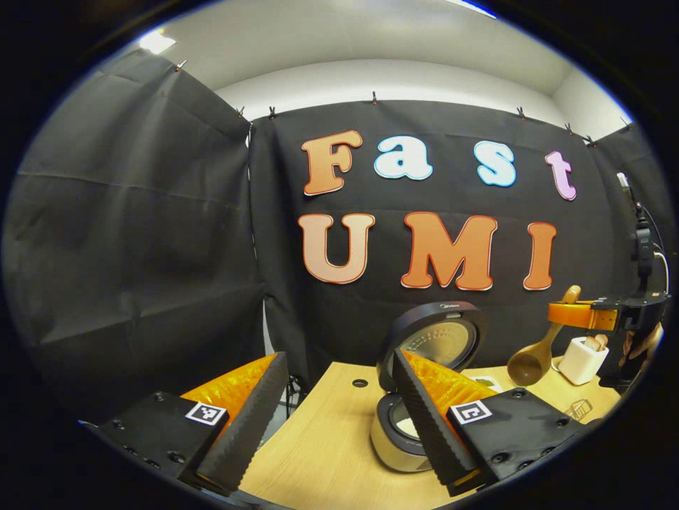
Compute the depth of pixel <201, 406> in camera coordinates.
Roughly 62 millimeters.
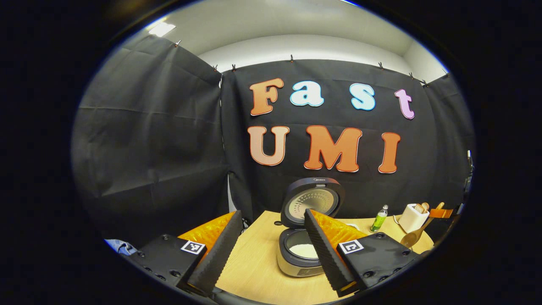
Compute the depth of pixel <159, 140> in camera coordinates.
Roughly 544 millimeters.
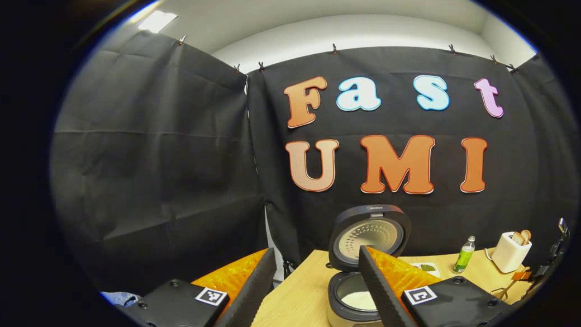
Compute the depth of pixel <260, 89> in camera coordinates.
Roughly 1194 millimeters.
